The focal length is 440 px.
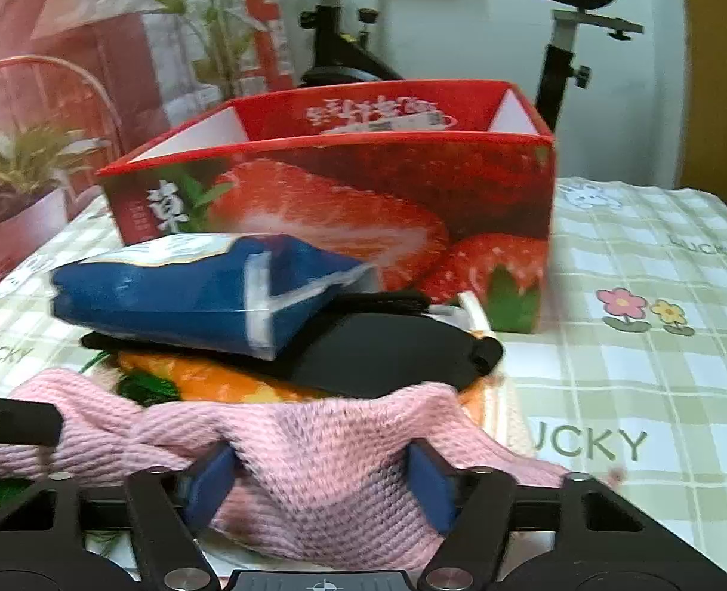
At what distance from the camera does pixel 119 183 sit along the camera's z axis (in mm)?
281

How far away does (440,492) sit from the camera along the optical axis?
0.094m

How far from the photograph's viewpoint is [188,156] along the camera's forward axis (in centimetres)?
25.8

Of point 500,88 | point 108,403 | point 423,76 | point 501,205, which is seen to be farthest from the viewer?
point 423,76

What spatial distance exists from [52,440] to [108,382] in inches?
3.00

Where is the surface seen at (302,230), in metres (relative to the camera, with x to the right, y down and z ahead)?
(-0.037, -0.040, 0.273)

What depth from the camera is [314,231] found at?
271 mm

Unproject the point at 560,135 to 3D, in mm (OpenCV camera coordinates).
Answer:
(583, -478, 1159)

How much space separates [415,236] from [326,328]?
8.3 cm

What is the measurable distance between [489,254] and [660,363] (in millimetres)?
136

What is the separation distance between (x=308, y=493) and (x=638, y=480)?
6.61 inches

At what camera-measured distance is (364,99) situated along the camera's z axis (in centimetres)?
42.9

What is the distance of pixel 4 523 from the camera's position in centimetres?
5.2

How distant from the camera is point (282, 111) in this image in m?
0.454

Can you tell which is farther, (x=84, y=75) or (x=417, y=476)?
(x=84, y=75)

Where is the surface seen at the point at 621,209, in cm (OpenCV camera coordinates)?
(28.9, -10.2, 43.1)

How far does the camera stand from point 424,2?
112.2 cm

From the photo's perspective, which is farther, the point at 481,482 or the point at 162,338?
the point at 162,338

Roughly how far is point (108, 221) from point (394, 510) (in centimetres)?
59.5

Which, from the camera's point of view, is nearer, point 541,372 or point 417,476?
point 417,476

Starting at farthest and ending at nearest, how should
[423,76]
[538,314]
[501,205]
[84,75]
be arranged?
1. [423,76]
2. [84,75]
3. [538,314]
4. [501,205]

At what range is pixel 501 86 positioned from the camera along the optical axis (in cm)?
38.9

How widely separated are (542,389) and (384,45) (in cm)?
133.2
